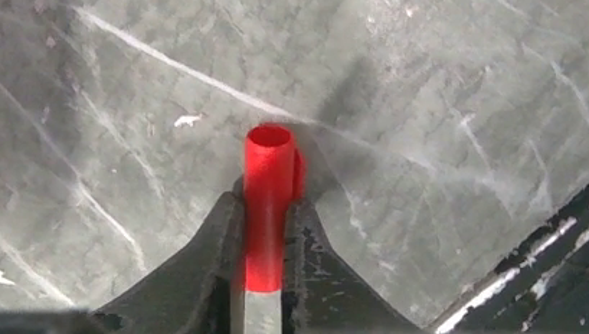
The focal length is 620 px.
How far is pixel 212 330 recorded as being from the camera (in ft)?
0.24

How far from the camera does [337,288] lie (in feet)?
0.29

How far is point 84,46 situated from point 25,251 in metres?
0.06

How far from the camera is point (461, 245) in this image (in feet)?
0.53

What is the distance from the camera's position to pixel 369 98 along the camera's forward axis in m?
0.14

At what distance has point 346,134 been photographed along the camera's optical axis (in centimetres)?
14.2

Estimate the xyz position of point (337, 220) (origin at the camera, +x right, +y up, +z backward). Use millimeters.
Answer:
(11, -13, -155)

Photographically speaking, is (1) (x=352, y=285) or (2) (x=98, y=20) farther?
(2) (x=98, y=20)

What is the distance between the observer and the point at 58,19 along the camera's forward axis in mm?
126

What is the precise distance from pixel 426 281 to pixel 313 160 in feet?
0.16

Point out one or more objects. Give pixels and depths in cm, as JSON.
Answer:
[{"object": "red cap", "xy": [268, 173], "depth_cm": 13.4}]

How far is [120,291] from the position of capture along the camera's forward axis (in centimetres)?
16.8

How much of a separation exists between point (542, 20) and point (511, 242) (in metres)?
0.06

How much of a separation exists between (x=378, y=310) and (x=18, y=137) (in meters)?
0.10

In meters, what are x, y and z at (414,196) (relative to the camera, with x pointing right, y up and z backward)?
(0.029, -0.007, -0.152)

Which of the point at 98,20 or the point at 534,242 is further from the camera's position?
the point at 534,242

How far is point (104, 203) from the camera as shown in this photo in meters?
0.15

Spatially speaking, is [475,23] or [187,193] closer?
[475,23]
